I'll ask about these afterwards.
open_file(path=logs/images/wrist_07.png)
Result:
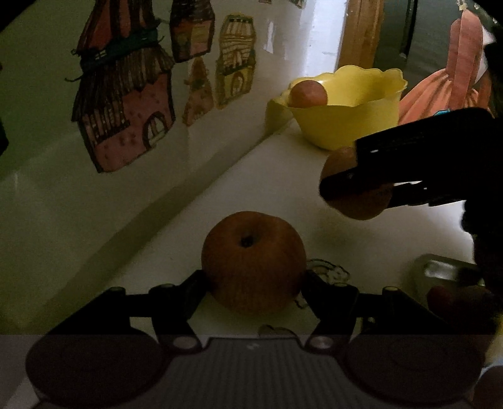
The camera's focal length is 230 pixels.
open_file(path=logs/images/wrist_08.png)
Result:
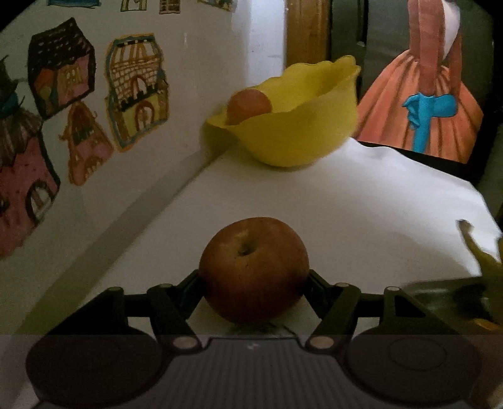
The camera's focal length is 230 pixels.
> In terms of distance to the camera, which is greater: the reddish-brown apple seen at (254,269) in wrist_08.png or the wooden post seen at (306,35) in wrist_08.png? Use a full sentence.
Of the reddish-brown apple seen at (254,269) in wrist_08.png and the wooden post seen at (306,35) in wrist_08.png, the one sitting further away is the wooden post.
